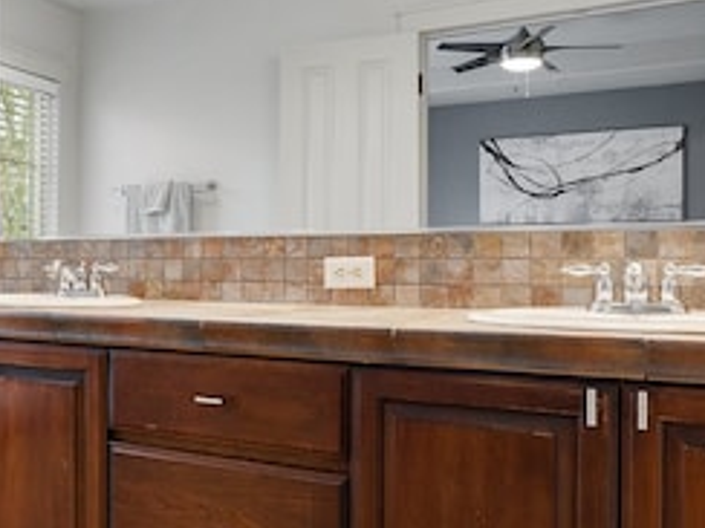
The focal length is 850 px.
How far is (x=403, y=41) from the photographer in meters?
2.13

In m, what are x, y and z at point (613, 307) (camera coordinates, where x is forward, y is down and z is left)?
(1.80, 0.08, -0.47)

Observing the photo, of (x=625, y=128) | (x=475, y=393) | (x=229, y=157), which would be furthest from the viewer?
(x=229, y=157)

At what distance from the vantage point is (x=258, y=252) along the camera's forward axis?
2242mm

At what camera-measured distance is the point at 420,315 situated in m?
1.76

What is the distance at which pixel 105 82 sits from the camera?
2.40 metres

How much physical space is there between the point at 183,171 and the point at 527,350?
123 centimetres

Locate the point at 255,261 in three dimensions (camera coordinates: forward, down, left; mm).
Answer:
(2246, -8, 263)

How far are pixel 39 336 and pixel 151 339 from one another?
11.8 inches

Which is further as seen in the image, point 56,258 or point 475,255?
point 56,258

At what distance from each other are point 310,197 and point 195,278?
40cm

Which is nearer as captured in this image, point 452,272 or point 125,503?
point 125,503

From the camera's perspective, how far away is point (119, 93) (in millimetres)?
2380

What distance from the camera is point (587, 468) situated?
1400 mm

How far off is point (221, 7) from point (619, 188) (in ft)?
3.59

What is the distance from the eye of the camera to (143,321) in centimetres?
163

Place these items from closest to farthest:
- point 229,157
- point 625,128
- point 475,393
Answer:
1. point 475,393
2. point 625,128
3. point 229,157

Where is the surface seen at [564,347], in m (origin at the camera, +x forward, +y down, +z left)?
(1.40, 0.13, -0.30)

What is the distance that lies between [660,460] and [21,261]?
1.84 meters

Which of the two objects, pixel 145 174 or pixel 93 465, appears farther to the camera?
pixel 145 174

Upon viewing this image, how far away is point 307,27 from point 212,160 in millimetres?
421

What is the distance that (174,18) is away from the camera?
7.68 ft

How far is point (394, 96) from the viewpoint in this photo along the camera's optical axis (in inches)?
83.8
